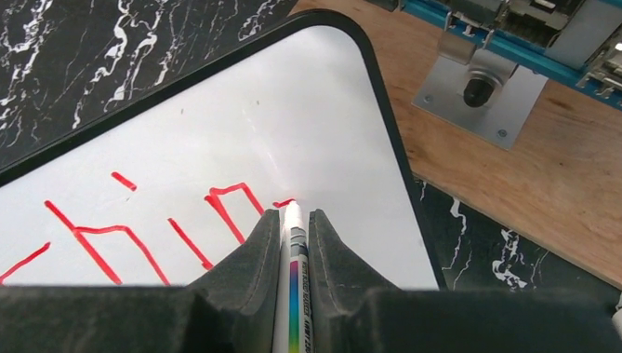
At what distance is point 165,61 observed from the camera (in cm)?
46.8

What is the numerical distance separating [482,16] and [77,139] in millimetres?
150

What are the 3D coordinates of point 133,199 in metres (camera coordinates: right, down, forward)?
(-0.079, 0.010, 0.176)

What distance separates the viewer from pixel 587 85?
4.44 inches

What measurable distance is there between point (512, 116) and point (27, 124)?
54.1 centimetres

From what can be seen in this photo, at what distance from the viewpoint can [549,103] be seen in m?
0.382

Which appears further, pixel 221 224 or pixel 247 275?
pixel 221 224

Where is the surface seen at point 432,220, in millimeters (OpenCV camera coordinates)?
(114, 41, 382)

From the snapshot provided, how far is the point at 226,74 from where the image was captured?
16.0cm

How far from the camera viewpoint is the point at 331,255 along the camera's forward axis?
9.9cm

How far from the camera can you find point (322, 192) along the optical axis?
194mm

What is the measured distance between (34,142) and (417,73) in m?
0.445

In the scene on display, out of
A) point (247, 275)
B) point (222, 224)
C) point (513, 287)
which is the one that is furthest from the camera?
point (513, 287)

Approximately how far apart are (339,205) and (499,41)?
0.338ft

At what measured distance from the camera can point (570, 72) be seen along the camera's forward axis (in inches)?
4.70

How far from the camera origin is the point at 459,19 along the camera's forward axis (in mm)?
121

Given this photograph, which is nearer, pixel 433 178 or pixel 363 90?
pixel 363 90

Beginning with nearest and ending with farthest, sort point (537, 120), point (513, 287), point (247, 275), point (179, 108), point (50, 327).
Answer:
point (50, 327) < point (247, 275) < point (179, 108) < point (513, 287) < point (537, 120)

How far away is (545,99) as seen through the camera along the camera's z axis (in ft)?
1.259

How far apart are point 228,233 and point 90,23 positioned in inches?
17.73

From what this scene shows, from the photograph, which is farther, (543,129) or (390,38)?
(390,38)

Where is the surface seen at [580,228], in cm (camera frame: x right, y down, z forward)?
(23.2, 4.5, 35.2)

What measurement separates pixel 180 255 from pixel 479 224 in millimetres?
281
